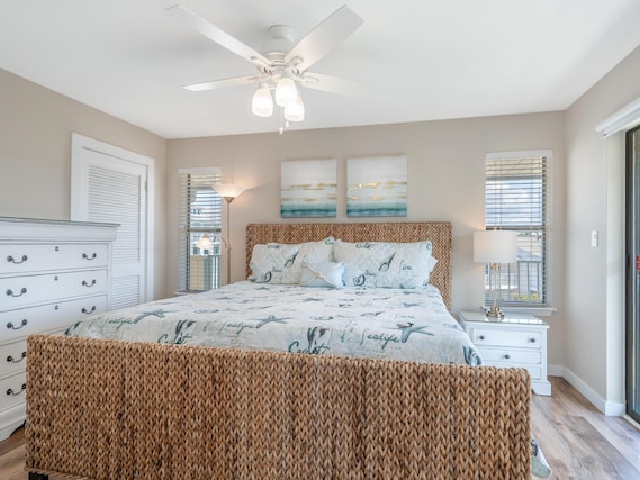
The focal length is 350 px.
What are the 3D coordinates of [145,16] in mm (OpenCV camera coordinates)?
(-935, -1203, 1918)

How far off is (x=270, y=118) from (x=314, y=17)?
168cm

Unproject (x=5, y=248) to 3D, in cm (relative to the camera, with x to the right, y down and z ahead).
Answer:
(-194, 6, 222)

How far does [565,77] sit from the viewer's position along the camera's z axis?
8.34 feet

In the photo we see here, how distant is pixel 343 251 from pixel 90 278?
6.82 ft

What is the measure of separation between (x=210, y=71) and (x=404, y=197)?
81.5 inches

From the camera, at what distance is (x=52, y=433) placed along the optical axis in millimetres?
1590

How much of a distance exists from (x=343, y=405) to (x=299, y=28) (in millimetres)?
1940

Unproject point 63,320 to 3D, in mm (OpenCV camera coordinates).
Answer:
(-1862, 589, 2605)

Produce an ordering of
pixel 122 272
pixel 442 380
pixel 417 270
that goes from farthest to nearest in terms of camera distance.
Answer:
pixel 122 272 > pixel 417 270 > pixel 442 380

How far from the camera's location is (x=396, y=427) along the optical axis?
1308 millimetres

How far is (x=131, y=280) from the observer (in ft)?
12.5

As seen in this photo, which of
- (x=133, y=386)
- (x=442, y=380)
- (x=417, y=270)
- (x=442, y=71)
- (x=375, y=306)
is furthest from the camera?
(x=417, y=270)

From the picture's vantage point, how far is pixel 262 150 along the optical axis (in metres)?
3.97

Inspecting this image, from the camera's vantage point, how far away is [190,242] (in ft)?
14.0

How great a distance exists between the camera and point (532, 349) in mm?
2842

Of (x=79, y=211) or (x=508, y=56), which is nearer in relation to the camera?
(x=508, y=56)

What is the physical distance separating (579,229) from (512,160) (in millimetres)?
885

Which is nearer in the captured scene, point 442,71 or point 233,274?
point 442,71

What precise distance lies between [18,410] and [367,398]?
94.3 inches

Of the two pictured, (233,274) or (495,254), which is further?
(233,274)

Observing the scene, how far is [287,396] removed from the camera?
55.1 inches

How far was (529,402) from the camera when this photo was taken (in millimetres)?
1210
